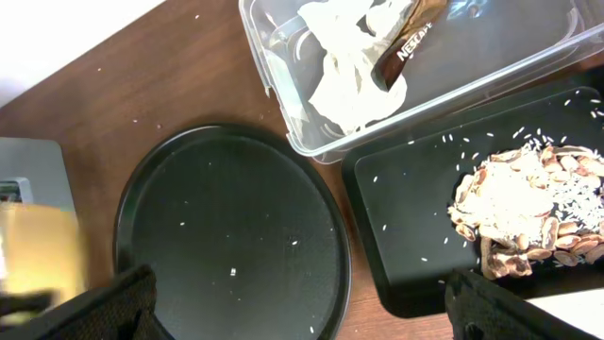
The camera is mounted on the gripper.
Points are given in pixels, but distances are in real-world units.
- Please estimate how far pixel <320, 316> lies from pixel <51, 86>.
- Roughly 23.6 in in a straight line.
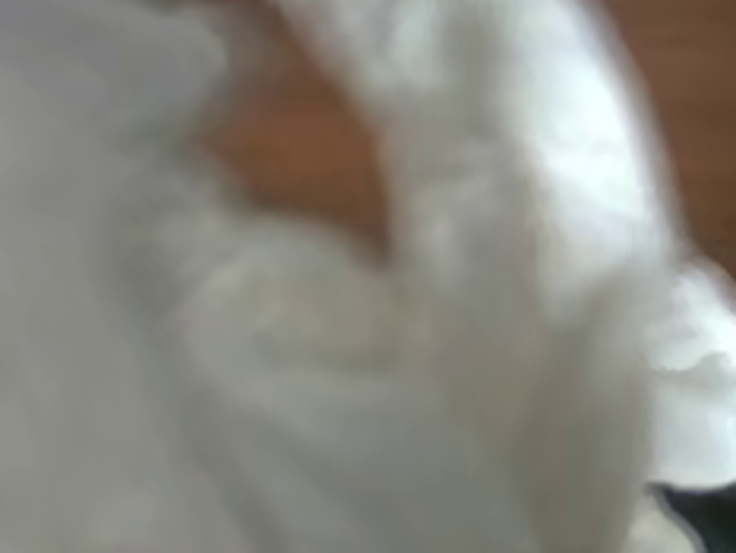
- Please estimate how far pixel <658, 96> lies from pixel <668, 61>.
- Roughly 0.6 in in a straight line.
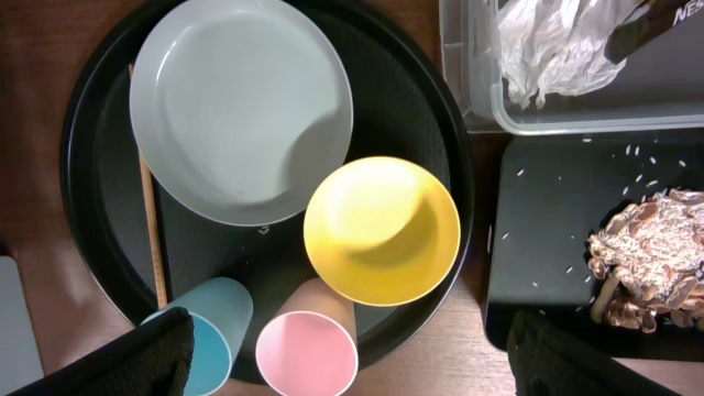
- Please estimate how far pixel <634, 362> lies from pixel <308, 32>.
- Roughly 16.7 in in a straight line.
